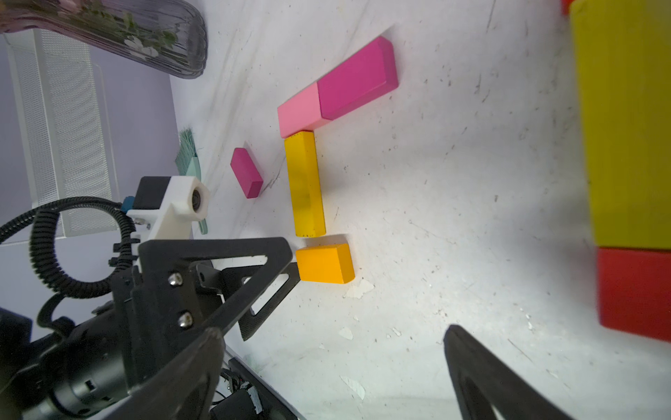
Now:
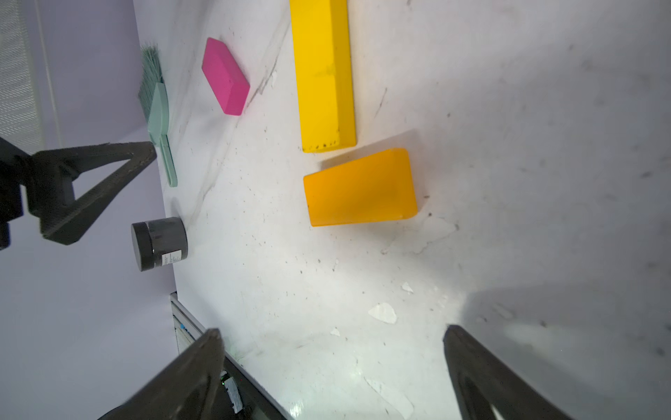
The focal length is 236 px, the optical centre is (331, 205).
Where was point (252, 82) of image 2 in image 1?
[264, 179]
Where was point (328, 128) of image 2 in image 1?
[308, 227]
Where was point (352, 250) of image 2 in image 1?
[327, 294]
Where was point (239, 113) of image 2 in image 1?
[256, 197]
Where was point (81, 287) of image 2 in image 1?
hidden
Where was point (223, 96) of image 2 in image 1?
[245, 187]
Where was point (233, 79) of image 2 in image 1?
[252, 179]
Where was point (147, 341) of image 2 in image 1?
hidden
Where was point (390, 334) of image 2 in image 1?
[350, 346]
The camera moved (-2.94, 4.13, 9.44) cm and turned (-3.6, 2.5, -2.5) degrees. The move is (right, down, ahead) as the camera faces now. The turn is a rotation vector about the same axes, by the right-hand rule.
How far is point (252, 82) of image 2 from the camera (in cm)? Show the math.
In image 1: (264, 179)
Lens distortion: small, but non-square pixels can throw off triangulation
Depth by eye ≈ 19.3 cm
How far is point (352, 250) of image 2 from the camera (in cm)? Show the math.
In image 1: (327, 294)
Lens distortion: small
Corrected for the turn = (327, 294) rotated by (3.6, -2.5, 2.5) degrees = (313, 277)
Shift in x = 313 - 352 = -39 px
Pixels from centre = 313 - 331 = -18 px
Depth = (focal length * move right - pixels from centre * move ahead) / shift = (236 * (-2.94) - (-18) * 9.44) / (-39) = (-693.84 - (-169.92)) / (-39) = -523.92 / (-39) = 13.4 cm
